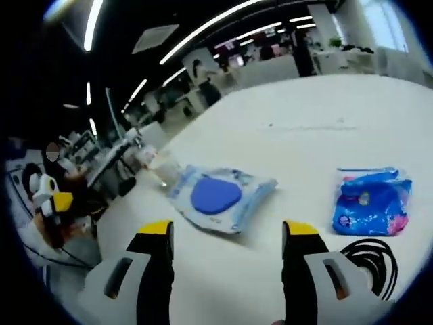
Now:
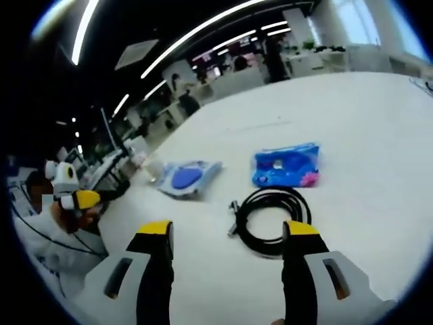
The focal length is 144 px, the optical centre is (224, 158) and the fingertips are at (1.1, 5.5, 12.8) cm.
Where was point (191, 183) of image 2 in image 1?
[224, 209]
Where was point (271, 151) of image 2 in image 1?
[359, 178]
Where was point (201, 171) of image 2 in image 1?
[241, 190]
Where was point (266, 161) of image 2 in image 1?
[353, 193]
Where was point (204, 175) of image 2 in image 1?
[248, 200]
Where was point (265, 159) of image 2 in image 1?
[353, 190]
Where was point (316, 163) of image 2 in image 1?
[405, 203]
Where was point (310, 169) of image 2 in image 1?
[397, 210]
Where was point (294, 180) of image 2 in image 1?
[381, 226]
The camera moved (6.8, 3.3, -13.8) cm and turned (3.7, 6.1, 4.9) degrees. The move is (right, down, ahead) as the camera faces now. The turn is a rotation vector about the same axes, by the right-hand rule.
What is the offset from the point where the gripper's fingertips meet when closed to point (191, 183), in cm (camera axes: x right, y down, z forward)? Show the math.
In image 1: (224, 209)
Lens distortion: small
With the camera's turn undone = (224, 209) rotated by (-3.7, -6.1, -4.9) degrees = (213, 220)
Parallax in y = 220 − 183 = 37 px
Pixels from centre = 220 − 158 = 62 px
Depth = (focal length × move down − pixels from centre × move ahead) ÷ parallax = (144 × 3.3 − 62 × (-13.8)) ÷ 37 = (475.2 − (-855.6)) ÷ 37 = 1330.8 ÷ 37 = 36.0 cm
Right of the camera ≈ -8.6 cm
Down from the camera ≈ 6.6 cm
Offset = (right, down, depth) − fingertips = (-8.6, 6.6, 36.0) − (1.1, 5.5, 12.8) = (-9.7, 1.1, 23.2) cm
Between the fingers? no
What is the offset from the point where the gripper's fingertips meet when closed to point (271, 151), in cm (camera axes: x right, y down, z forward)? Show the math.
In image 1: (359, 178)
Lens distortion: too large to triangulate
Estimated depth ≈ 27.3 cm
Right of the camera ≈ 9.3 cm
Down from the camera ≈ -1.4 cm
Offset = (right, down, depth) − fingertips = (9.3, -1.4, 27.3) − (1.1, 5.5, 12.8) = (8.2, -6.9, 14.5) cm
Between the fingers? no
